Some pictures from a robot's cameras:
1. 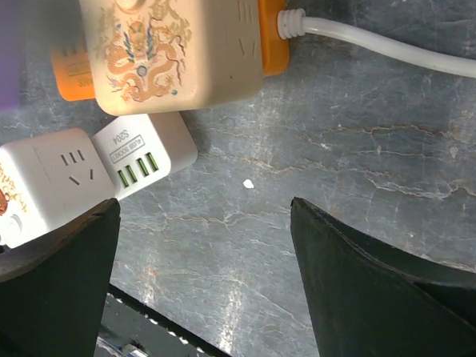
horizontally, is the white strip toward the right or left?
Left
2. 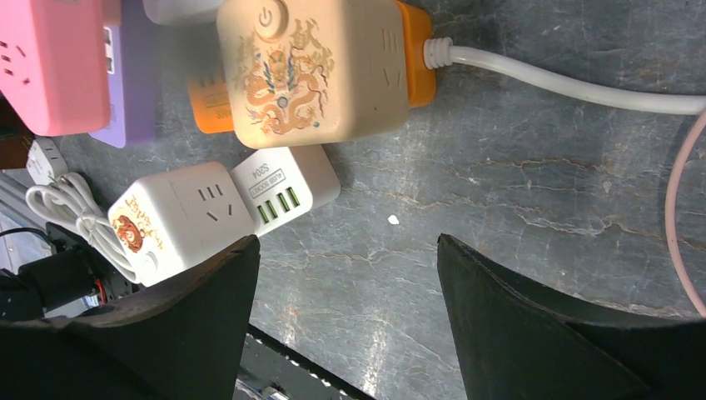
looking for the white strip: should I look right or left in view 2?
Left
